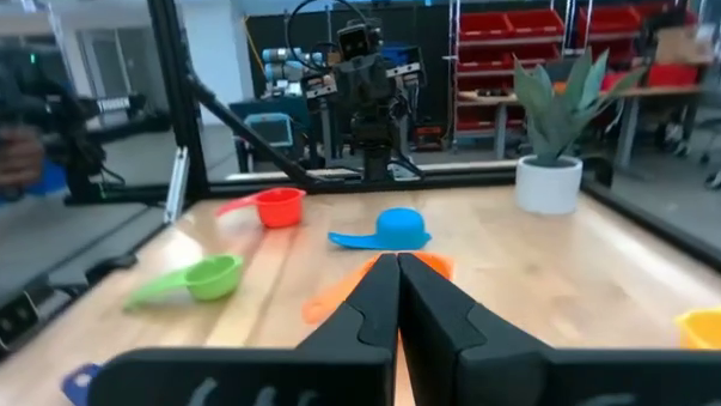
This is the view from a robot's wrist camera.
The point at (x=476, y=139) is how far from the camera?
399.8 centimeters

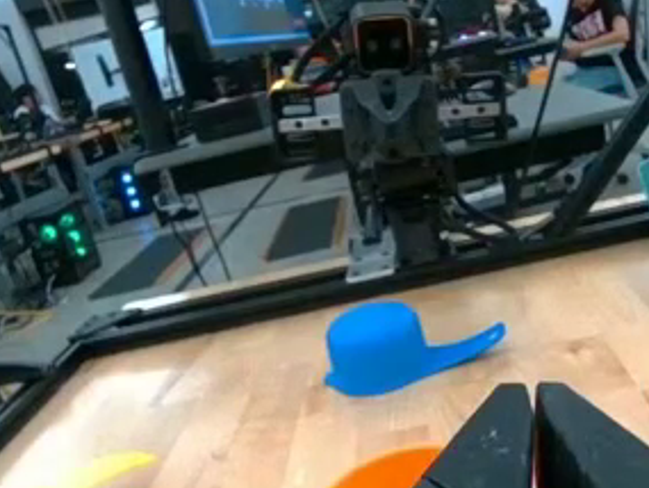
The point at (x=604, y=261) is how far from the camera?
67.5 centimeters

